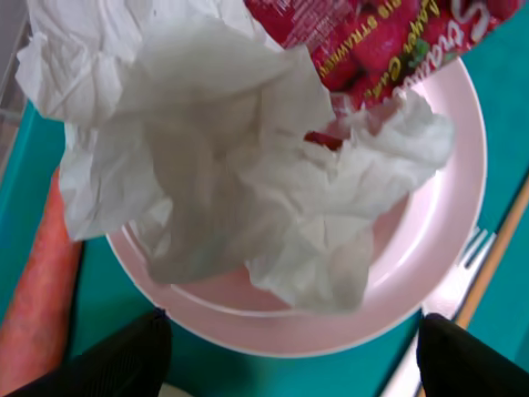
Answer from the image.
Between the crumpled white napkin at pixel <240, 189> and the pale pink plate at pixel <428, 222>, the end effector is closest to the crumpled white napkin.
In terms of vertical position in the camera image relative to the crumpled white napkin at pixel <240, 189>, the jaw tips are further down.
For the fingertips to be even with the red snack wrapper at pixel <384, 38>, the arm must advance 5.7 cm.
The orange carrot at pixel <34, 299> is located 14.1 cm from the end effector's fingertips.
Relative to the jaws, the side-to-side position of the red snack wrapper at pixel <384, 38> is 2.9 cm to the right.
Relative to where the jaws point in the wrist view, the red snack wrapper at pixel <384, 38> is 6.8 cm up.
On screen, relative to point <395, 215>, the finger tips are lower.
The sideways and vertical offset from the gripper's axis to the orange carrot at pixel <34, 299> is 12.1 cm to the left and 4.3 cm down.
